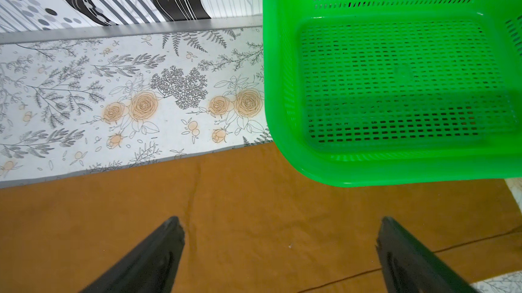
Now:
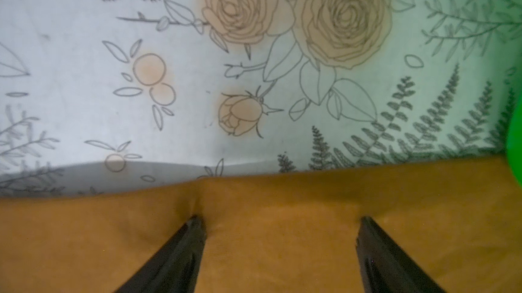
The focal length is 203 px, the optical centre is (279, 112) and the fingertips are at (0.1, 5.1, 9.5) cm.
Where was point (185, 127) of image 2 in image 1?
[201, 142]
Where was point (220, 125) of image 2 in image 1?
[212, 139]
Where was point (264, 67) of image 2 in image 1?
[226, 120]
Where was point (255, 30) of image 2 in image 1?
[223, 110]
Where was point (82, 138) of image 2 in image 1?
[169, 149]
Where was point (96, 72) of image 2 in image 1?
[177, 128]
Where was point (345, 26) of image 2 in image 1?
[249, 105]
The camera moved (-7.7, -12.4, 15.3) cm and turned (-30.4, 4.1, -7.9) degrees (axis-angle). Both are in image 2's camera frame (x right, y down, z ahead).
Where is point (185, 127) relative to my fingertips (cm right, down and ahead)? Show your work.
Same point in image 1: (201, 142)
Lens distortion: small
With the camera's turn undone = (201, 142) rotated by (30.4, -4.1, 7.9) degrees = (180, 15)
Parallax in y = 15 - 127 = -112 px
Pixels from centre = 15 - 112 = -97 px
Depth = (focal length * move down - pixels from centre * move ahead) / parallax = (203 * (-12.4) - (-97) * 15.3) / (-112) = (-2517.2 - (-1484.1)) / (-112) = -1033.1 / (-112) = 9.2 cm
Right of the camera = (x - centre x) * depth / focal length = (185 - 279) * 9.2 / 203 = -4.3 cm
Down from the camera = (y - centre y) * depth / focal length = (127 - 112) * 9.2 / 203 = 0.7 cm
Offset = (right, down, depth) - fingertips = (-4.3, 0.7, 9.2) - (0.1, 5.1, 9.5) = (-4.4, -4.4, -0.3) cm
Between the fingers? no
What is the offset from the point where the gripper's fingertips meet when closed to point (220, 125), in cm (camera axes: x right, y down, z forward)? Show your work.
Same point in image 1: (212, 139)
Lens distortion: small
With the camera's turn undone = (212, 139) rotated by (30.4, -4.1, 7.9) degrees = (193, 14)
Parallax in y = 14 - 125 = -111 px
Pixels from centre = 14 - 112 = -98 px
Depth = (focal length * move down - pixels from centre * move ahead) / parallax = (203 * (-12.4) - (-98) * 15.3) / (-111) = (-2517.2 - (-1499.4)) / (-111) = -1017.8 / (-111) = 9.2 cm
Right of the camera = (x - centre x) * depth / focal length = (220 - 279) * 9.2 / 203 = -2.7 cm
Down from the camera = (y - centre y) * depth / focal length = (125 - 112) * 9.2 / 203 = 0.6 cm
Offset = (right, down, depth) - fingertips = (-2.7, 0.6, 9.2) - (0.1, 5.1, 9.5) = (-2.8, -4.5, -0.3) cm
Between the fingers? no
